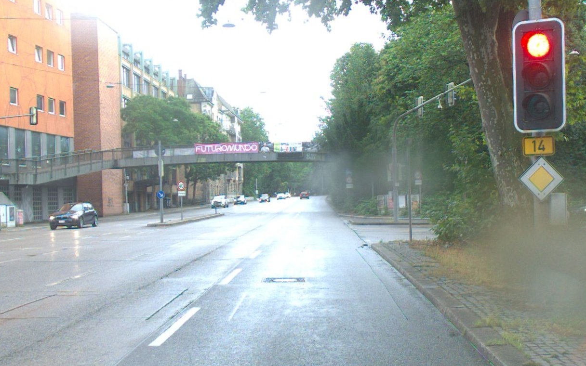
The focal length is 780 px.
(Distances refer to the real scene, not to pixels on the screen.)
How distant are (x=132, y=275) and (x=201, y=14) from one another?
6.22 m

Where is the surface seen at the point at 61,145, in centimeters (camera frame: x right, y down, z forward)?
(-2067, -318, 7028)

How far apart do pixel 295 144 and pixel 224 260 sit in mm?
55657

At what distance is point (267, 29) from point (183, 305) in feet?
51.7

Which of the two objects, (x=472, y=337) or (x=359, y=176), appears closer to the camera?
(x=472, y=337)

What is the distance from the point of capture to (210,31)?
760 inches

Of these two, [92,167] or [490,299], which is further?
[92,167]

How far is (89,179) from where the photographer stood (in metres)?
78.3

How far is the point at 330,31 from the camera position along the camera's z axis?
92.0 ft

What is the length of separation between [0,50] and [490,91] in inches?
1897

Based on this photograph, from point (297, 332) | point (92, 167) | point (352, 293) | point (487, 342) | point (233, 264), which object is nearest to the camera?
point (487, 342)

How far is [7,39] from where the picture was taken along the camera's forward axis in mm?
61917

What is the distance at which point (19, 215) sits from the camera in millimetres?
56346

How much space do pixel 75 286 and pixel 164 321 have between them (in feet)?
16.3

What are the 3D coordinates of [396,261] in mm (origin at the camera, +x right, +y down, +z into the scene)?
(2290, 1655, 17099)

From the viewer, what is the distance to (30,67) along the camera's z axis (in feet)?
214

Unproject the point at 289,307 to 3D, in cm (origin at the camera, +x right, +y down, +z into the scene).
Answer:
(-5, 166, 1086)

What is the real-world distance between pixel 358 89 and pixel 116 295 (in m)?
60.4

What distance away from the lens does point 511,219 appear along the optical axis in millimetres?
21869

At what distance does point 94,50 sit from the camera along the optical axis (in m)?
78.4

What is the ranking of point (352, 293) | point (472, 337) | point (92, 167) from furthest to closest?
point (92, 167)
point (352, 293)
point (472, 337)

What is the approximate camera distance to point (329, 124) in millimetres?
71467

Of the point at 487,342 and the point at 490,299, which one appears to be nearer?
the point at 487,342
